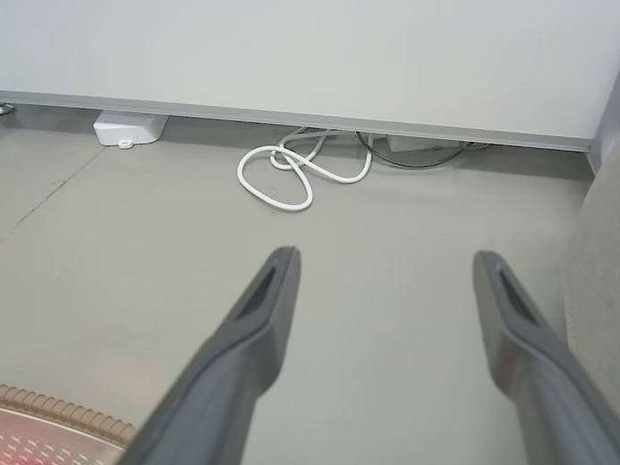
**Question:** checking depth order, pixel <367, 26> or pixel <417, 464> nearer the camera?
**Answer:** pixel <417, 464>

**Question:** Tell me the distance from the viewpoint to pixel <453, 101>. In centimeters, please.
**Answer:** 54.8

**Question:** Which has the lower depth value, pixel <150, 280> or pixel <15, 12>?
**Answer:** pixel <150, 280>

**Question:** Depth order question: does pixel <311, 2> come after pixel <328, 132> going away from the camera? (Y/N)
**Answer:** N

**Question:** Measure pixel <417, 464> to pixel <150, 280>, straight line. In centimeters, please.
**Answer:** 35.8

